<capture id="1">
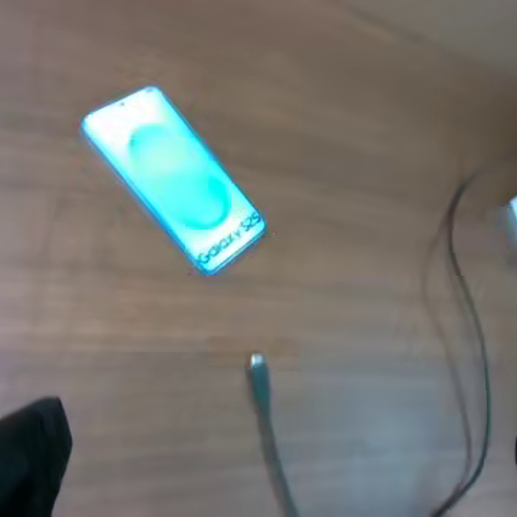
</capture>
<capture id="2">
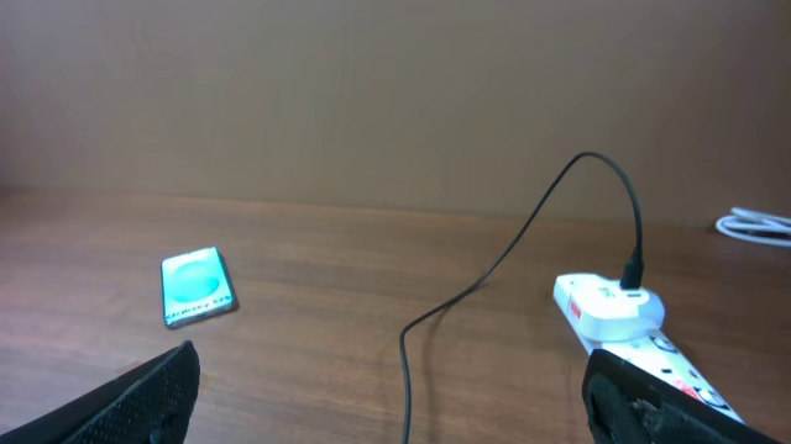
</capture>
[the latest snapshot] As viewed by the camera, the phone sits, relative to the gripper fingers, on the left.
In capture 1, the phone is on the left.
